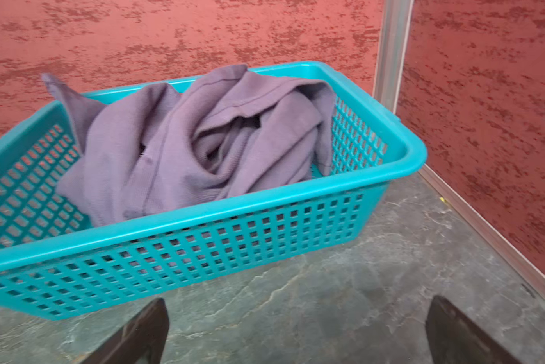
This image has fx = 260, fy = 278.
Question: If you stood in front of the camera facing into its lens, which hand would be on the side of the cloth located at (171, 150): right or left?
(A) left
(B) right
Answer: B

Question: If the teal basket located at (15, 250) were dragged vertically to the bottom of the photo, would the bottom-left quarter contain it?
(A) no
(B) yes
Answer: B

